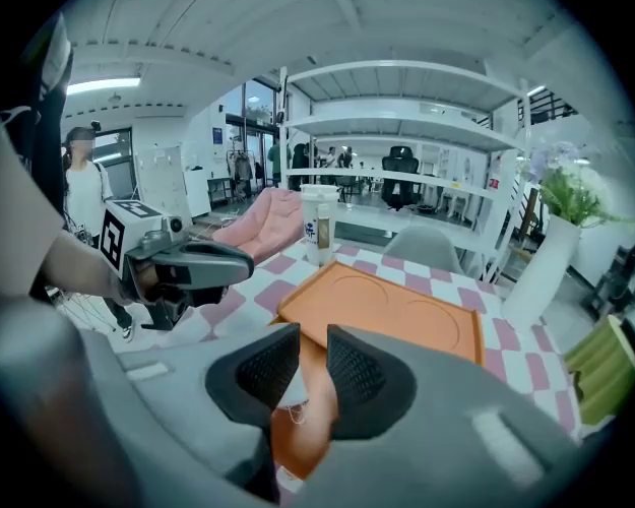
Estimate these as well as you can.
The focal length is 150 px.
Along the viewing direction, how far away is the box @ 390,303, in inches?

7.6 in

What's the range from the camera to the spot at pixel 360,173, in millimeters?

1061 mm

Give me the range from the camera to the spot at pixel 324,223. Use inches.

12.7 in

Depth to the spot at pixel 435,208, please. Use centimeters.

317.2 cm

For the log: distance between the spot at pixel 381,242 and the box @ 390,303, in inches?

72.8 in

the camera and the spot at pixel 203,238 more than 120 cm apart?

Yes

